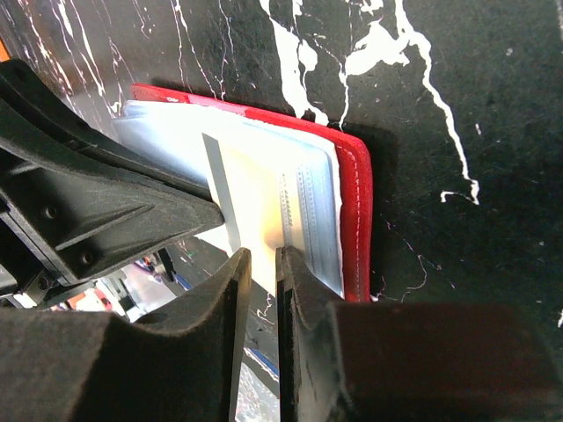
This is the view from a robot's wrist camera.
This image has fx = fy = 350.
<question>Where along the depth axis is the surface at 541,90, counting from the camera?</question>
<answer>about 6.8 centimeters</answer>
<question>For this image, is the camera closer to the surface at 404,80 or not, when compared with the surface at 11,221?</question>
<answer>yes</answer>
<question>What's the camera depth reading for the surface at 4,186?</question>
<answer>about 14.2 centimeters</answer>
<question>If you measured from the camera, would the surface at 246,205 or the surface at 445,257 be closer?</question>
<answer>the surface at 445,257</answer>
<question>need distance the surface at 445,257 to the surface at 4,186</question>
<answer>about 17.1 centimeters</answer>
<question>Camera distance of the surface at 461,156?</question>
<answer>about 8.6 centimeters</answer>
